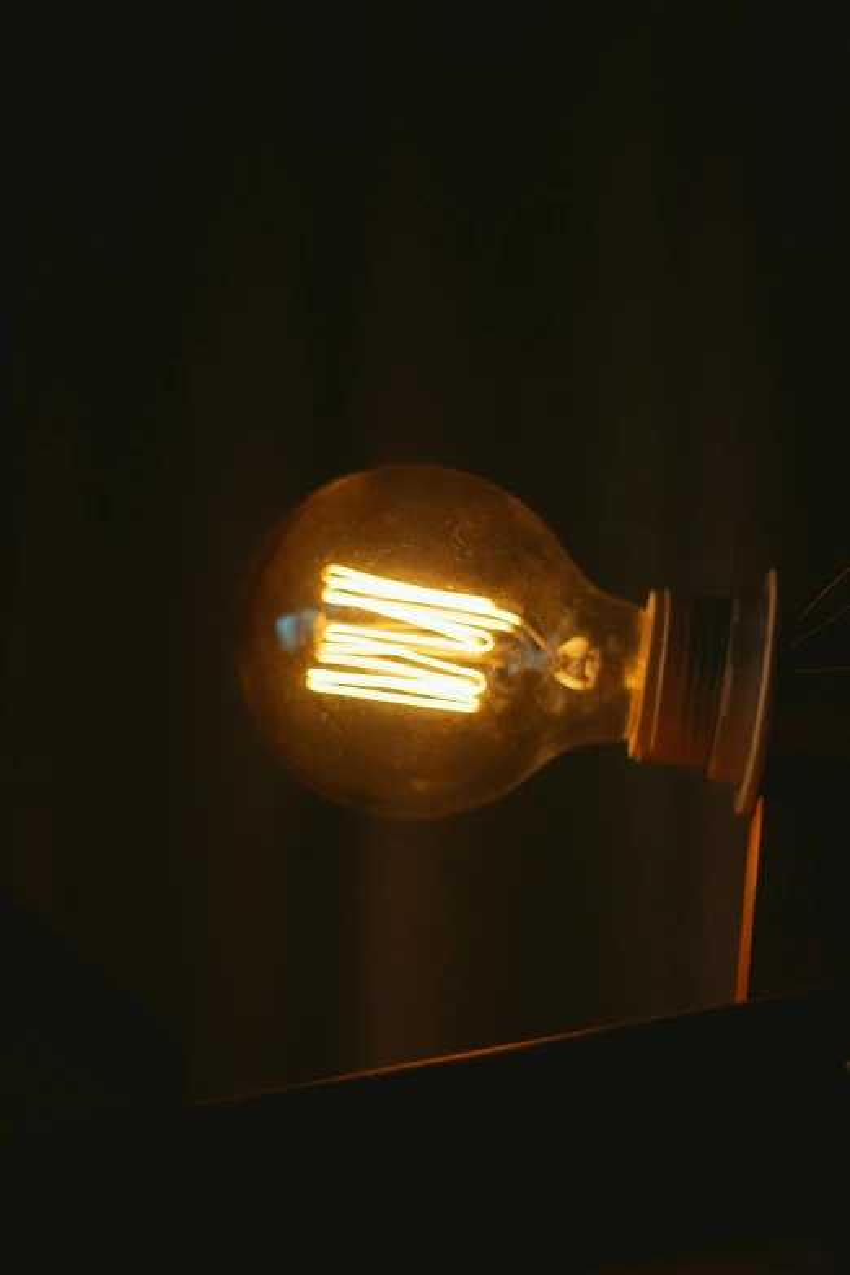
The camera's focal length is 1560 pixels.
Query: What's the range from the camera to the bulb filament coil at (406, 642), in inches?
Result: 13.8 in
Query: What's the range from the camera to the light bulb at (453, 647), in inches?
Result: 13.9 in
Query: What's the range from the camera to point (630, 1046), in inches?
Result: 11.6 in
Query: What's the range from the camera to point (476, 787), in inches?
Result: 14.2 in
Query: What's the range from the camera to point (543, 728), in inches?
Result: 14.3 in
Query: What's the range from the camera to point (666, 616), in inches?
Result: 13.3 in
